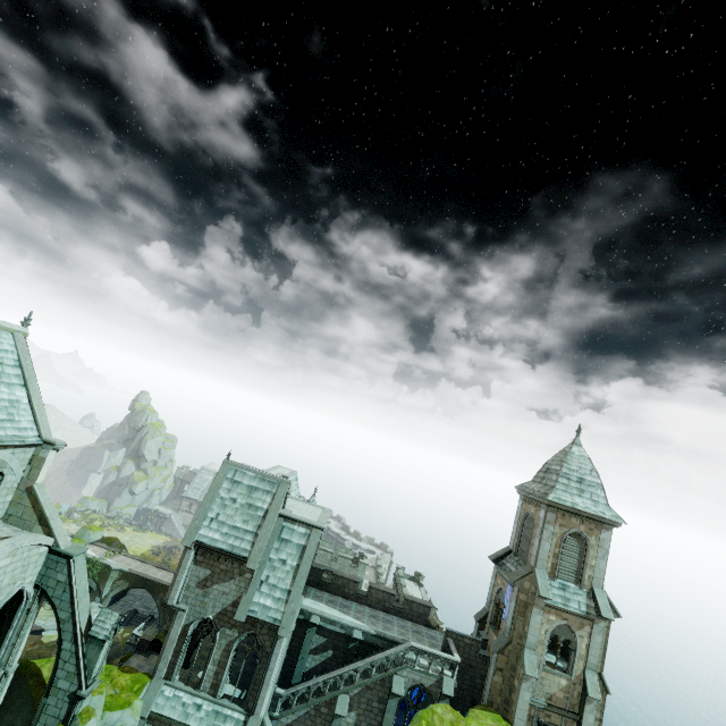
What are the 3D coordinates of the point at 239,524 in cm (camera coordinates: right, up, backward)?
(-884, -1161, -2608)

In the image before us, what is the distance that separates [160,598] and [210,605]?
30.9 meters

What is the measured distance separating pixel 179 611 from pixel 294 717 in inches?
406

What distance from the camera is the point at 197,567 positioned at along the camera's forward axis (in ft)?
82.8

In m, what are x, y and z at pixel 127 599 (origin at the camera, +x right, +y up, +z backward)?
(-32.54, -32.70, -50.19)

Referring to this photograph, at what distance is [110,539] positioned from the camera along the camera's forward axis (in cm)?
5491

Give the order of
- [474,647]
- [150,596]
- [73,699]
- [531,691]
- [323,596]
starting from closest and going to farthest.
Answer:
[73,699]
[531,691]
[474,647]
[323,596]
[150,596]

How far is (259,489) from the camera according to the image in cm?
2756

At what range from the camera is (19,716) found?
19859 millimetres

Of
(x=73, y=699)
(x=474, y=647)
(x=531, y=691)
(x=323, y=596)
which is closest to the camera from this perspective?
(x=73, y=699)

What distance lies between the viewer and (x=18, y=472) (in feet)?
68.7

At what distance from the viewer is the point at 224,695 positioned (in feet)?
78.9

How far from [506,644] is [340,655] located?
11.9 metres

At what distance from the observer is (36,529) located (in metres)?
20.7

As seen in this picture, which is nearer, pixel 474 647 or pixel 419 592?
pixel 474 647

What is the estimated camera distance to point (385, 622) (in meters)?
29.1

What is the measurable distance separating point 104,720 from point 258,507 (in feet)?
43.3

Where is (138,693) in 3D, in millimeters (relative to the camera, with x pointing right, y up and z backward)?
(-14041, -20724, -22750)

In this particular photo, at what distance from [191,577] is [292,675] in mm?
10641

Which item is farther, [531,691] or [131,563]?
[131,563]

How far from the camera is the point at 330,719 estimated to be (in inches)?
945

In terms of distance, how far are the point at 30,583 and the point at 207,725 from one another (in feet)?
45.6

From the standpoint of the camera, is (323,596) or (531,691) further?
(323,596)
